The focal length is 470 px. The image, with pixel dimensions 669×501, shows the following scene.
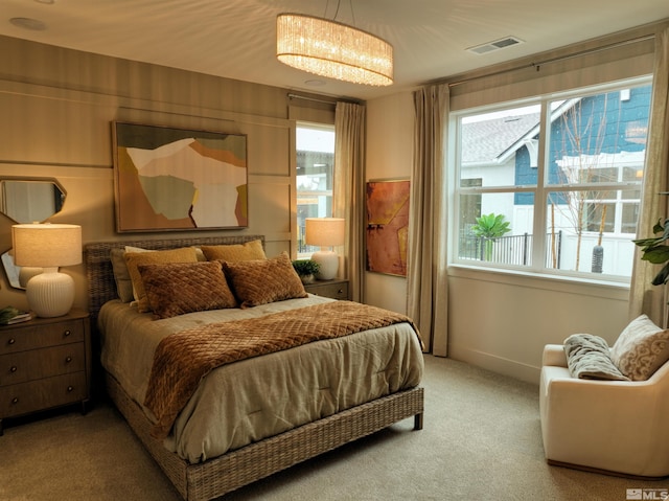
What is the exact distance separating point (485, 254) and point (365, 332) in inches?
76.3

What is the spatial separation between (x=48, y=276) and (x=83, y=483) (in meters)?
1.41

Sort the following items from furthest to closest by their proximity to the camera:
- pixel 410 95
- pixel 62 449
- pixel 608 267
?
1. pixel 410 95
2. pixel 608 267
3. pixel 62 449

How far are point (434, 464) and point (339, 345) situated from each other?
85 cm

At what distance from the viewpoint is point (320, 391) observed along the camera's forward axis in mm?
2537

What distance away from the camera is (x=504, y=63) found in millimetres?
3836

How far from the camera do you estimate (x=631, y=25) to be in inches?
120

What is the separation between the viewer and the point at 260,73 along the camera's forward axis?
4098 mm

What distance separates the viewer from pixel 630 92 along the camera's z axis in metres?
3.29

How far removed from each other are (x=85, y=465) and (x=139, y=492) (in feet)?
1.53

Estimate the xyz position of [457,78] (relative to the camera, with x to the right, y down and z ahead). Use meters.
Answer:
(1.11, -1.55, 4.21)

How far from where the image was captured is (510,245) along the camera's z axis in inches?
159

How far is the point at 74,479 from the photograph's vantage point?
2.46 m

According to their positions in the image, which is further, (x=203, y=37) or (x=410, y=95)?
(x=410, y=95)

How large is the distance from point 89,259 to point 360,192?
2761mm

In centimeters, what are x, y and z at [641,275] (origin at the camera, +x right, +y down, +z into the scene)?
(201, 16, 306)

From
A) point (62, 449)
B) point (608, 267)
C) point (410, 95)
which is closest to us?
point (62, 449)

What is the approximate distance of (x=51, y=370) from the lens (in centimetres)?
306

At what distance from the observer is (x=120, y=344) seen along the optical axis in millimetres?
3061

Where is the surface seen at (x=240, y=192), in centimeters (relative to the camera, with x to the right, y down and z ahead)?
(-87, -54, 434)

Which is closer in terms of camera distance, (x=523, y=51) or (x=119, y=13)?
(x=119, y=13)

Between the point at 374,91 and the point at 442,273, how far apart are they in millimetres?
1962

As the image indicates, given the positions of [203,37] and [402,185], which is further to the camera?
[402,185]
